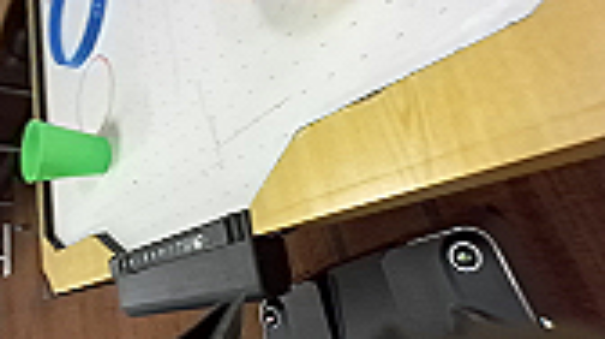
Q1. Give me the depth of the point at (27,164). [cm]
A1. 41.4

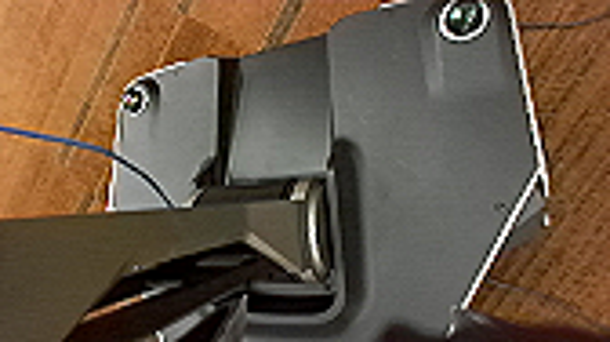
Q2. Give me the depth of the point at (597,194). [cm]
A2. 55.3

